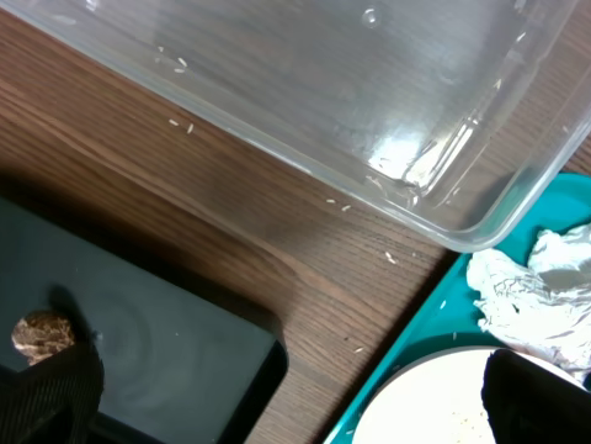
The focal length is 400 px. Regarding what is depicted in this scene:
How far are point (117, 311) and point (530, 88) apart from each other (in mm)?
332

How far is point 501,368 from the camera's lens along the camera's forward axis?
0.089m

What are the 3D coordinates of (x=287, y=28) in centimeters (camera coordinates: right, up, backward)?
(-0.5, 12.4, -25.7)

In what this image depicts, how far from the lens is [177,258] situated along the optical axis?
0.297 meters

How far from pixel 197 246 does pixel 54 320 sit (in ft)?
0.395

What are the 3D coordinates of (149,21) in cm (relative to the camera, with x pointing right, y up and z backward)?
(-9.6, 13.1, -26.0)

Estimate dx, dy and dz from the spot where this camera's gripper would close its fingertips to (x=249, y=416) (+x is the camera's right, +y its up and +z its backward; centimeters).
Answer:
(-3.5, -11.8, -21.7)

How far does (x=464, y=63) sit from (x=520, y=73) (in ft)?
0.119

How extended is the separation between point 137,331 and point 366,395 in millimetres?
184

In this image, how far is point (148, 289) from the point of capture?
302 mm

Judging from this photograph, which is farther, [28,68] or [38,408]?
[28,68]

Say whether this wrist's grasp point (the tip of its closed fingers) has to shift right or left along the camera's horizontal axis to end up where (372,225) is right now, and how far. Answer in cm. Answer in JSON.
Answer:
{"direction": "right", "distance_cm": 5.6}

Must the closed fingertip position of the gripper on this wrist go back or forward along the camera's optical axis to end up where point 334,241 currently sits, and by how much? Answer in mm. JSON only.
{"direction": "forward", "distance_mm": 194}

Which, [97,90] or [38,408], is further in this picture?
[97,90]

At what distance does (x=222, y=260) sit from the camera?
0.972ft

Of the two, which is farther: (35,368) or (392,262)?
(392,262)

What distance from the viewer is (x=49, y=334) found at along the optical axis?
0.289 m

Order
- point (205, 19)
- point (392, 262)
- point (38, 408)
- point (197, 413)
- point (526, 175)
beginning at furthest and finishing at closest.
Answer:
1. point (197, 413)
2. point (392, 262)
3. point (205, 19)
4. point (526, 175)
5. point (38, 408)

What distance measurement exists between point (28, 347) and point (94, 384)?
244 millimetres

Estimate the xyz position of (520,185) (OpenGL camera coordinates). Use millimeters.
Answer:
(97, 16, -173)

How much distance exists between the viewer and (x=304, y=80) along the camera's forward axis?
264mm

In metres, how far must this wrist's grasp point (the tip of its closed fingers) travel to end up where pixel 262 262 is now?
0.201

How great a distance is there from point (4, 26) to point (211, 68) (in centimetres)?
14.3

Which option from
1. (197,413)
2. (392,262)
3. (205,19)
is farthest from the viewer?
(197,413)

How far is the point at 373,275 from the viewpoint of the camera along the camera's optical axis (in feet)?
0.964

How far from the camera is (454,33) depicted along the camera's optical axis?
25.3 centimetres

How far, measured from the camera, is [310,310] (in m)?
0.302
